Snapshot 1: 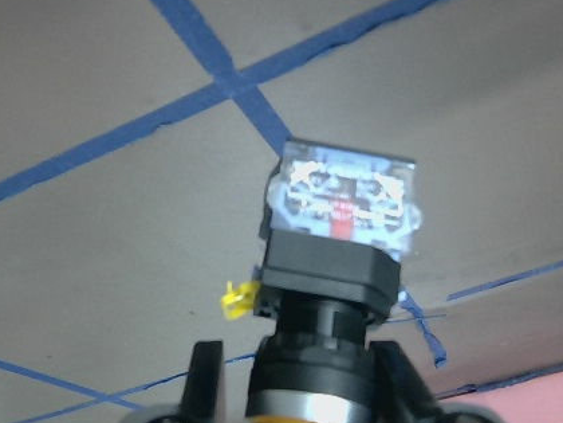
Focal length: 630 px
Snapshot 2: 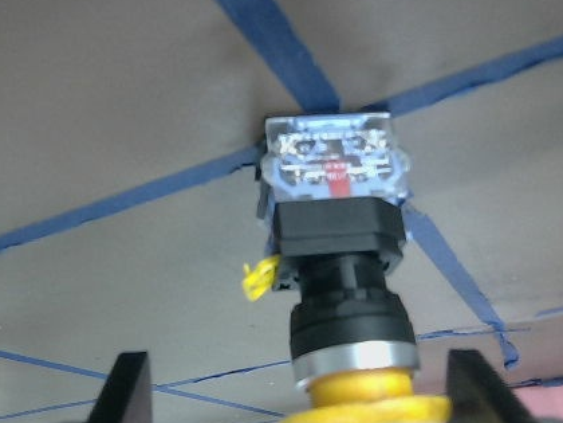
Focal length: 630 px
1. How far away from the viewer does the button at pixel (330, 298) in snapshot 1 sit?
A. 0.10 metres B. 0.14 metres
B.
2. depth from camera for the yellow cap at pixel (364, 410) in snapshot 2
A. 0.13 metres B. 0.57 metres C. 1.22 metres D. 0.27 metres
A.
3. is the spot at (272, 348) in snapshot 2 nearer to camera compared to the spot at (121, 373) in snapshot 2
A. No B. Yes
A.
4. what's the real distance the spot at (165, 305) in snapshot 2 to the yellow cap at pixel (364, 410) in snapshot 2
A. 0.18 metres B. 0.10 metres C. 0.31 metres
A.
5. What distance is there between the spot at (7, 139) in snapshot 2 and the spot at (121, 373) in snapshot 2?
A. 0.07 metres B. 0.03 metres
A.
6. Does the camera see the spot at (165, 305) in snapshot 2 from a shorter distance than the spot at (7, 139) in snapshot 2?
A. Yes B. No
B.
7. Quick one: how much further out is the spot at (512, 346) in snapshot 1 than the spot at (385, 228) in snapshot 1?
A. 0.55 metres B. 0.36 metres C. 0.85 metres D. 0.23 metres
B.
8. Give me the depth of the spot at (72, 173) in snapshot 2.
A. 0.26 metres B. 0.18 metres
B.
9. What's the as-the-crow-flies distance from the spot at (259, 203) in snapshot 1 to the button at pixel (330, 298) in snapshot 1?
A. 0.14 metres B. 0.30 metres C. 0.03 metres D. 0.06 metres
A.
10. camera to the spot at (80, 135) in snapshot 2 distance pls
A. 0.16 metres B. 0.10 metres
A.
